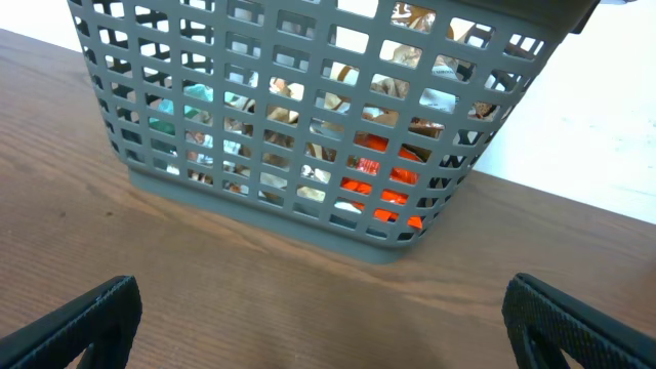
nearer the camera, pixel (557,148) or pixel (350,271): pixel (350,271)
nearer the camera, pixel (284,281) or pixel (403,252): pixel (284,281)
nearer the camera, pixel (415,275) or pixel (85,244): pixel (85,244)
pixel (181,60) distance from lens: 0.259 metres
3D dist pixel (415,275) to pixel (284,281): 0.142 metres
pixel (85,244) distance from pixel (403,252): 0.307 metres
